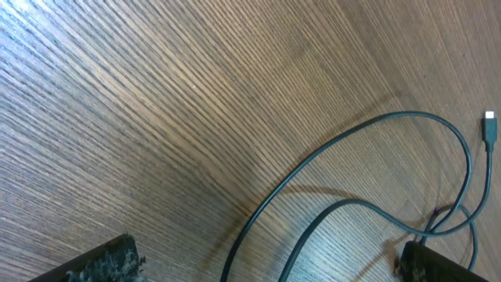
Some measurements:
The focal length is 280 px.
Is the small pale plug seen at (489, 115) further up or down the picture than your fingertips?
Up.
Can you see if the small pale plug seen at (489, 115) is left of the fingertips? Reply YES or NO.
NO.
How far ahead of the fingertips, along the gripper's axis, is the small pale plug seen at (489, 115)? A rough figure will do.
Approx. 20 centimeters.
